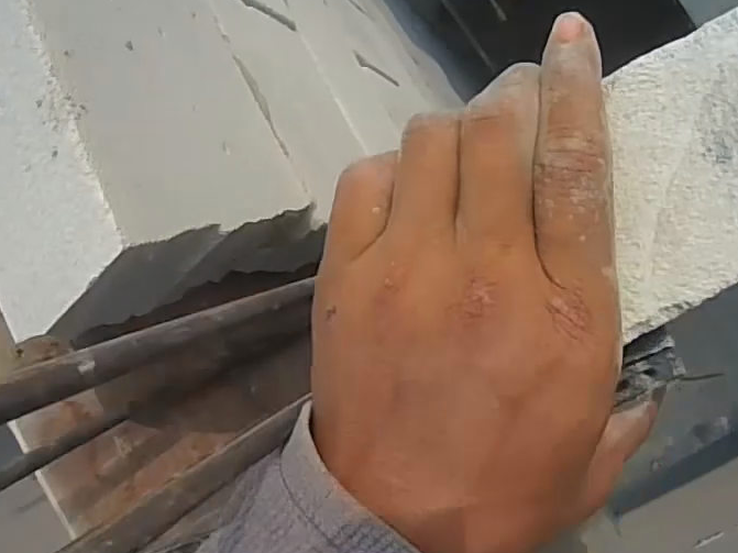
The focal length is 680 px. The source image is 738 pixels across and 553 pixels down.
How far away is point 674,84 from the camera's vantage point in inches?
7.00

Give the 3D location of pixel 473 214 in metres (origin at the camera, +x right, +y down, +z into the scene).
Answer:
(0.028, -0.017, 0.179)

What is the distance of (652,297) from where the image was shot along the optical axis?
18.7 cm

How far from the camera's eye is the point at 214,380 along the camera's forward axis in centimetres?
39.7

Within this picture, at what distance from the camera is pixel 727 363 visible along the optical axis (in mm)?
1168

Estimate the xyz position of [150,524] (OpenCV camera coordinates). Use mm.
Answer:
(-48, 51, 132)

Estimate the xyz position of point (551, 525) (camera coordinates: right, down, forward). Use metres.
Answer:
(0.051, 0.071, 0.179)

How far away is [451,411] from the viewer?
17.2 centimetres

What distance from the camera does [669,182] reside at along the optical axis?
18.2 cm

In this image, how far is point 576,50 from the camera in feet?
0.588

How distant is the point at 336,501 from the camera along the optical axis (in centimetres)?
17.1

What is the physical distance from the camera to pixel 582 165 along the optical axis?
17.0 centimetres
